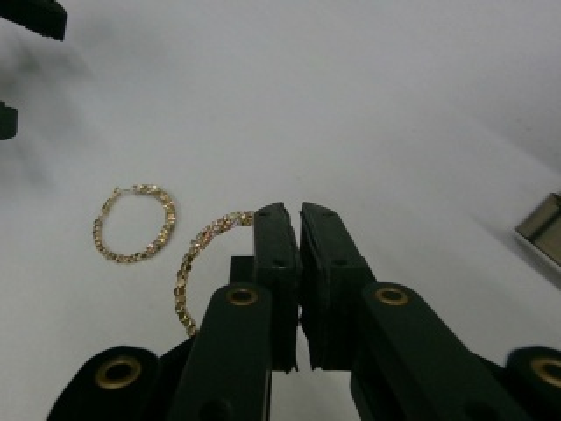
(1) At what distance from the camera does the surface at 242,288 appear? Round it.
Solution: The surface at 242,288 sits about 7 centimeters away.
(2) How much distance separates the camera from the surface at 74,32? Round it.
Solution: Maybe 29 centimeters.
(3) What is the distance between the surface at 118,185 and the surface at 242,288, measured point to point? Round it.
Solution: Roughly 16 centimeters in a straight line.
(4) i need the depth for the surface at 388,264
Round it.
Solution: Around 17 centimeters.
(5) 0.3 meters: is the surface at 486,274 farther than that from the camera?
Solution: No
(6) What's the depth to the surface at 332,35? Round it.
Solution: The camera is 25 centimeters from the surface at 332,35.
